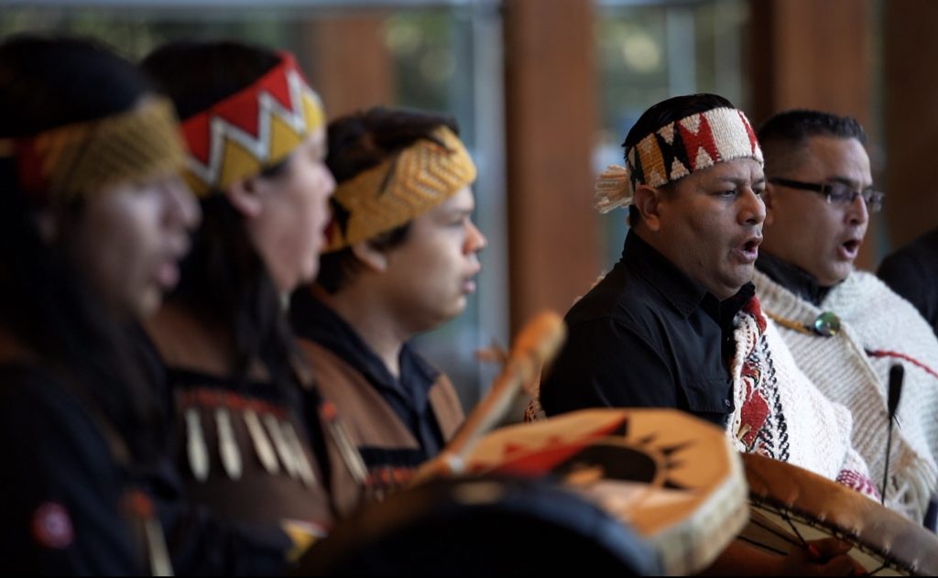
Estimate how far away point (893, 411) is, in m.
7.207
